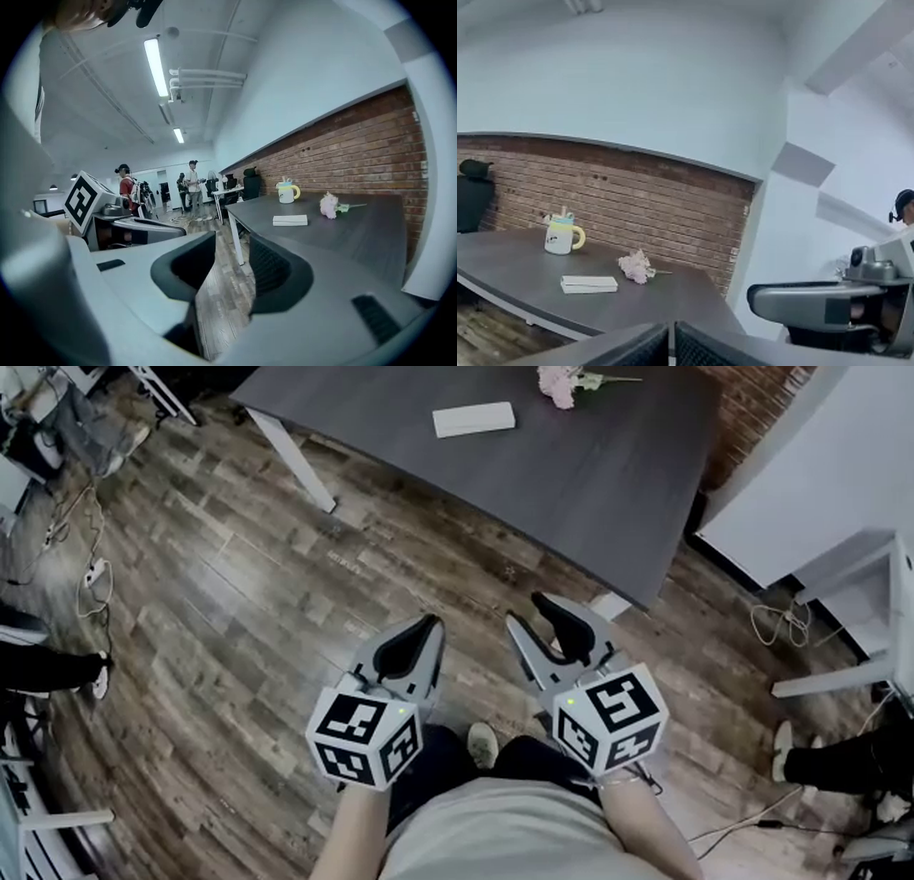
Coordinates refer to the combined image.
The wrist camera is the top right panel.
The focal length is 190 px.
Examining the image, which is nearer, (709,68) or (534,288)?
(534,288)

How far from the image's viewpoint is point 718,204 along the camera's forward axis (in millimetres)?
1320

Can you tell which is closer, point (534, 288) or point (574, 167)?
point (534, 288)

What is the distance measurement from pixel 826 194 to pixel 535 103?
2.436m

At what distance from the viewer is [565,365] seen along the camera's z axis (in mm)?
36

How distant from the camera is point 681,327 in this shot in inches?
3.38

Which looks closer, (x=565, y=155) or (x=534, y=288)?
(x=534, y=288)

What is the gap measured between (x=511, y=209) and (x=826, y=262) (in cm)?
266.3

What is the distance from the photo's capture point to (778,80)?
144.4cm

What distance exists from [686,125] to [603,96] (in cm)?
62.3

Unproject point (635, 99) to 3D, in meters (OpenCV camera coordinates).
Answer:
(-0.332, -0.590, 1.277)

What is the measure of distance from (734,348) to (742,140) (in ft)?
4.383

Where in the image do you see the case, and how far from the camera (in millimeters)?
(589, 283), 433 millimeters

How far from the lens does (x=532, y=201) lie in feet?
3.932

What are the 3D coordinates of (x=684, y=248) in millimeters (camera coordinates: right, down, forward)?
(0, 455, 1233)

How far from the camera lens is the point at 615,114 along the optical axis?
124.5cm

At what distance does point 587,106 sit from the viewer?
1243mm

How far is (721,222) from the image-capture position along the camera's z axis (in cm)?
129.8
